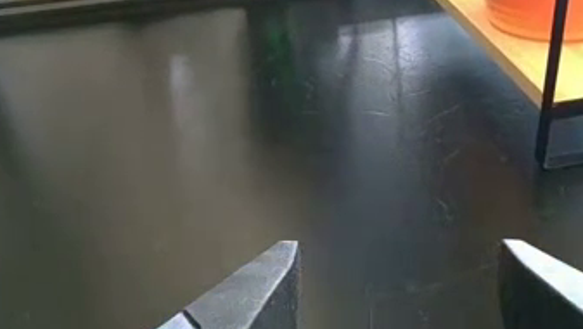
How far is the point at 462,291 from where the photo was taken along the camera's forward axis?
0.809 ft

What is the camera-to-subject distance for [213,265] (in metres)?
0.284

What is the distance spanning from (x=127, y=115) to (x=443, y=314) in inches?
11.74

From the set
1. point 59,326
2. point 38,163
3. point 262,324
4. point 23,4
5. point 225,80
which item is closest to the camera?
point 262,324

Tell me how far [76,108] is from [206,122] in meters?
0.118

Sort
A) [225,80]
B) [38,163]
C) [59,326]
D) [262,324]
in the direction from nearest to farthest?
[262,324] → [59,326] → [38,163] → [225,80]

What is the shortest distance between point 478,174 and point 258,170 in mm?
134

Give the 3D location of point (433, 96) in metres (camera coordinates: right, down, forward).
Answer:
(0.107, -0.051, 0.414)

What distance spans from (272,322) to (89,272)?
0.232m

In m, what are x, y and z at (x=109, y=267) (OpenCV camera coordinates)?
(-0.090, 0.052, 0.293)

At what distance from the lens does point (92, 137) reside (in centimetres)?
41.8

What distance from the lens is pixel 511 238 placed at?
272mm

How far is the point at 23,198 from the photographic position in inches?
14.17

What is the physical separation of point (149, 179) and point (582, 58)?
10.98 inches

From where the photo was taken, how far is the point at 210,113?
0.431 meters

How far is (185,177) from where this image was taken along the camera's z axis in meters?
0.357

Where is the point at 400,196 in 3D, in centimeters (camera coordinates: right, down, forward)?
(6.2, 1.8, 31.3)

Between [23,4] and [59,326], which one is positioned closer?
[59,326]

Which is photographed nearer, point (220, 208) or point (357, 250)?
point (357, 250)

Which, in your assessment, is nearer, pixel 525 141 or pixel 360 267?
pixel 360 267

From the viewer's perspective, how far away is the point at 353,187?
32.5cm

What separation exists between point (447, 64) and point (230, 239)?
0.256 meters

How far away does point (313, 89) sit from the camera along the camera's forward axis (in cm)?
44.6
